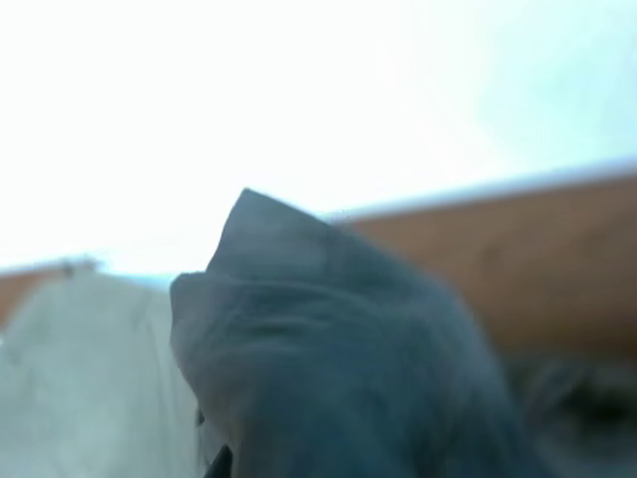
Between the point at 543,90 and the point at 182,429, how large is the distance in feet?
1.548

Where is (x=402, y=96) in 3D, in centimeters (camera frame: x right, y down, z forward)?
(8.2, -14.1, 50.4)

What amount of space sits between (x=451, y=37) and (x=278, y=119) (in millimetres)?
178

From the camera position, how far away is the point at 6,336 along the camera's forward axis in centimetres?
49.5

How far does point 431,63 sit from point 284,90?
0.141m

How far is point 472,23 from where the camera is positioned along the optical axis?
1.513 ft

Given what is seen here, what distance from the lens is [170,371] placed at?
44.2cm

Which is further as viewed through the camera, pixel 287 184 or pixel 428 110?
pixel 287 184

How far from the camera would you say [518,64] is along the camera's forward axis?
1.625 ft

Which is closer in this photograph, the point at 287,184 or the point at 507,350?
the point at 507,350

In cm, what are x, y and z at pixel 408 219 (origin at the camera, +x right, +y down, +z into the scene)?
(10.5, -2.3, 59.8)

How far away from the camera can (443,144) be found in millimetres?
551

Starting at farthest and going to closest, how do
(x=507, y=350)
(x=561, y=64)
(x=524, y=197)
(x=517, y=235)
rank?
(x=524, y=197) > (x=517, y=235) > (x=561, y=64) > (x=507, y=350)

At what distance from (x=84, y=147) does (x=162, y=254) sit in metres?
0.148

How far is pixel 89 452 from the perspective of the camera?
0.402 meters

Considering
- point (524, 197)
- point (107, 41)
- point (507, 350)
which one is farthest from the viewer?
point (524, 197)

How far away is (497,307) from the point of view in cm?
50.1

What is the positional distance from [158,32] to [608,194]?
20.40 inches

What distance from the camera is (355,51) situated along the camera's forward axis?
46.4 centimetres

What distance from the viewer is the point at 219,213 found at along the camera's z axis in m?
0.579

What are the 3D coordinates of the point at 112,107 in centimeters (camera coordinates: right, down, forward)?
(-20.1, -12.8, 47.0)

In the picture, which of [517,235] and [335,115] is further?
[517,235]

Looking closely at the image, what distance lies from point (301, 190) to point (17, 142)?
0.302 m
